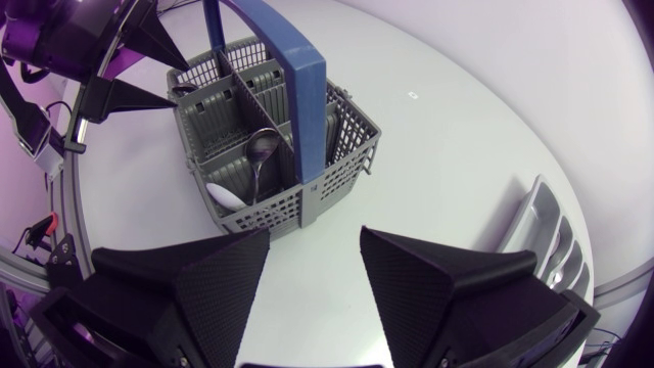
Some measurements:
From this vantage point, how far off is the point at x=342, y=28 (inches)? It's 20.7 inches away.
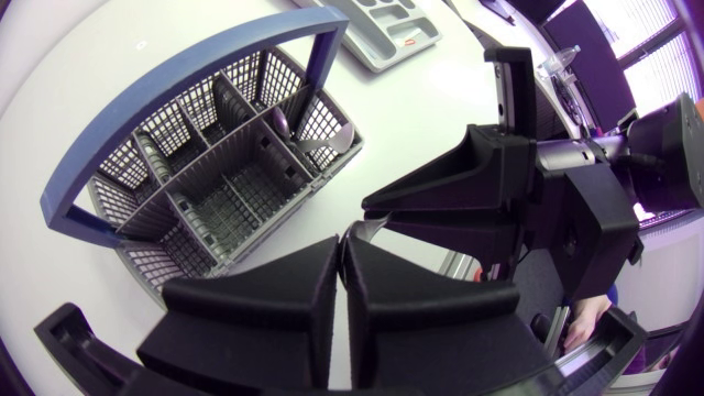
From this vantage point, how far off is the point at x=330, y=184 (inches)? It's 12.8 inches away.
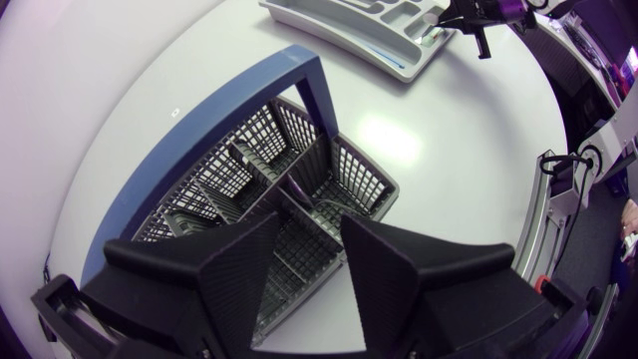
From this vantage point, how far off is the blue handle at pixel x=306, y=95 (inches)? It's 4.7 inches away.
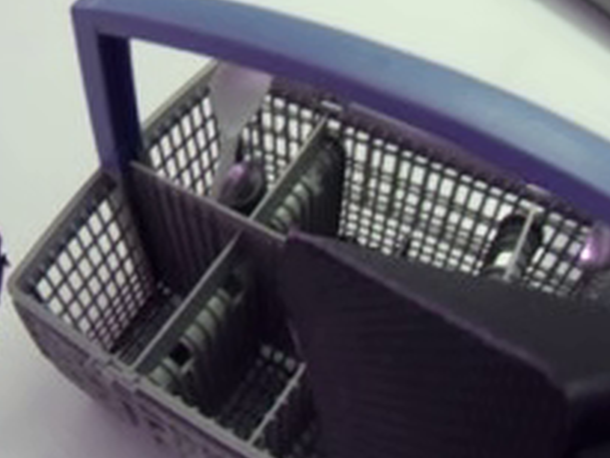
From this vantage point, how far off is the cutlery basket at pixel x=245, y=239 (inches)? It's 10.3 inches away.
